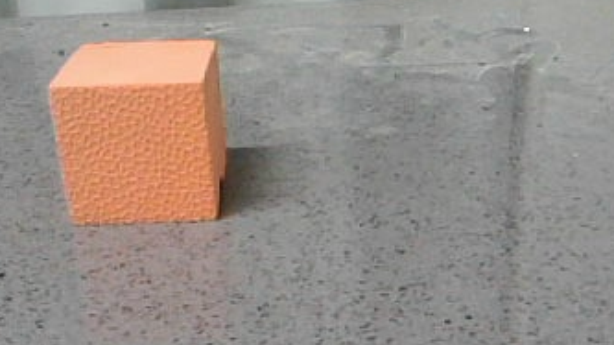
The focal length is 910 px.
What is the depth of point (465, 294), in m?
0.312
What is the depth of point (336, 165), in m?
0.419
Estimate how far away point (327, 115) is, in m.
0.482
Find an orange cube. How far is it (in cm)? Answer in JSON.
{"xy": [137, 106], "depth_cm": 35.0}
